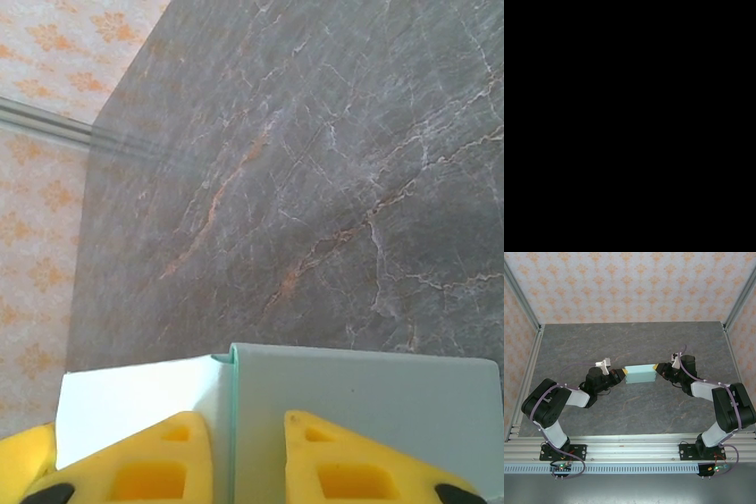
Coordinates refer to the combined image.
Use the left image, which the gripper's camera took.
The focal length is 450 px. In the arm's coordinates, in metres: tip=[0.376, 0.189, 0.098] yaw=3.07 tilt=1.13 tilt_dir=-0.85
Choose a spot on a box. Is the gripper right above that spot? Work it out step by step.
Box: at (375, 409)
Going straight down, the gripper lands at: (364, 425)
Error right in the image ≈ 0.003 m
Error up in the image ≈ 0.004 m
Image right, in the arm's axes = (cos(yaw), sin(yaw)) = (cos(3.07), sin(3.07)) = (-0.997, 0.072)
Image up, in the arm's axes = (-sin(yaw), cos(yaw)) = (-0.072, -0.997)
Move = error right × image right + error up × image up = 0.003 × (-0.997, 0.072) + 0.004 × (-0.072, -0.997) = (-0.003, -0.004) m
Goal = tip + move = (0.376, 0.189) + (-0.003, -0.004) = (0.373, 0.185) m
Length of the move = √((-0.003)² + (-0.004)²) = 0.005 m
Lined up (within 0.02 m)? 0.005 < 0.02, so yes
